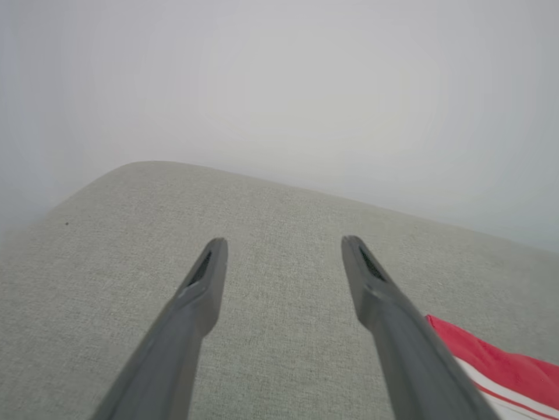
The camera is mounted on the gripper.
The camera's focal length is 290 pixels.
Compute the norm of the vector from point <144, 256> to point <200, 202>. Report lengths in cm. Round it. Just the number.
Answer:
11
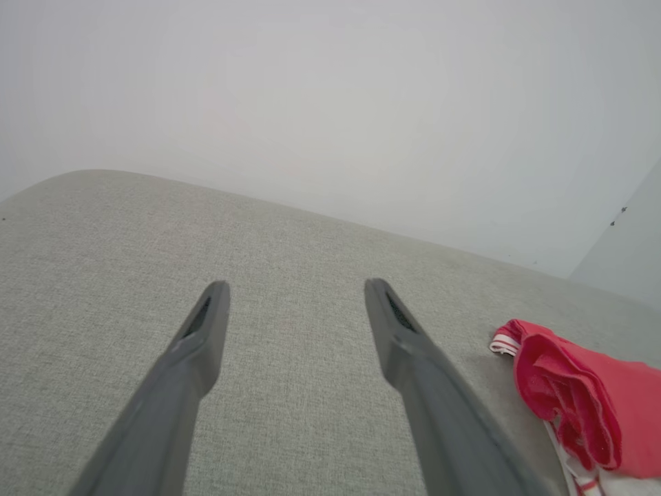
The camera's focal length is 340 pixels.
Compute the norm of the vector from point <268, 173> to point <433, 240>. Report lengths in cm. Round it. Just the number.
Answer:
38
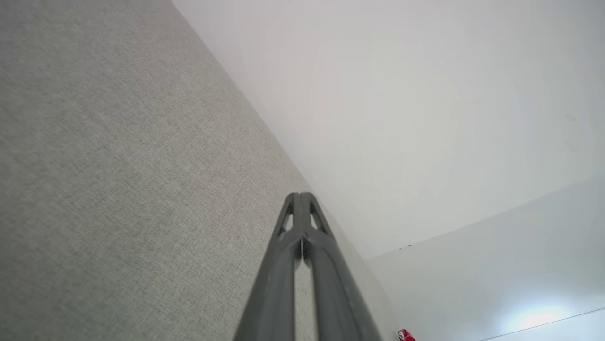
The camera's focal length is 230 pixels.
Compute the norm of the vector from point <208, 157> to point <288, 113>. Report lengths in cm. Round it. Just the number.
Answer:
39
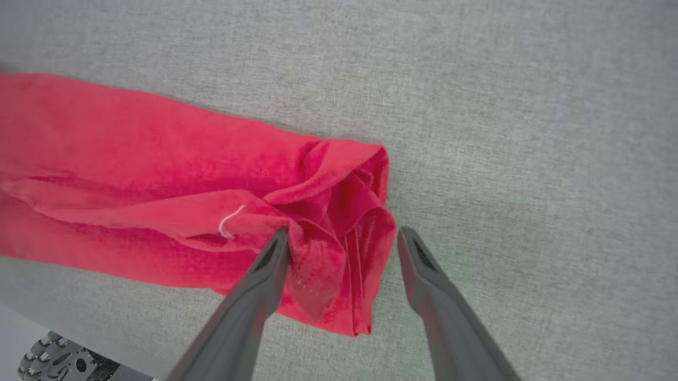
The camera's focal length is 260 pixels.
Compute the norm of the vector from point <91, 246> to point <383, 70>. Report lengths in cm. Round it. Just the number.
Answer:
21
